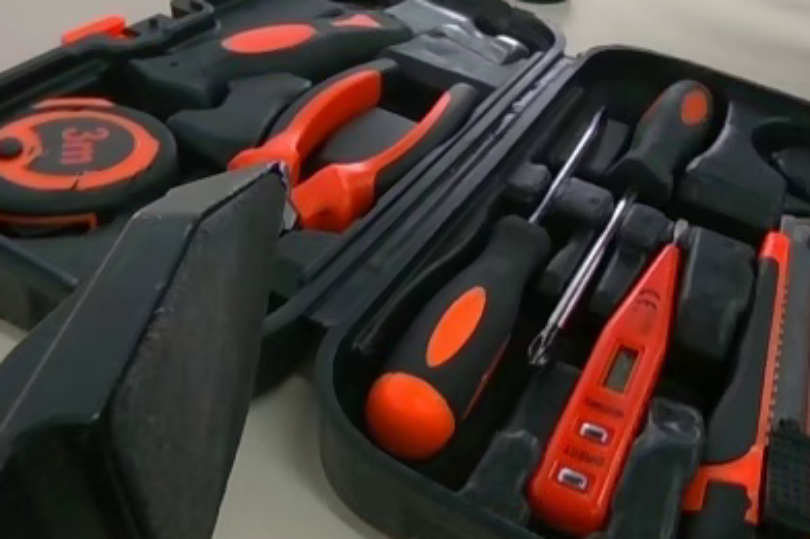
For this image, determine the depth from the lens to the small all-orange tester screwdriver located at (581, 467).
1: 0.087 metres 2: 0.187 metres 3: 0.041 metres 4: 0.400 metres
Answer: 2
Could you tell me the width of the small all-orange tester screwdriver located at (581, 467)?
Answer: 0.018 metres
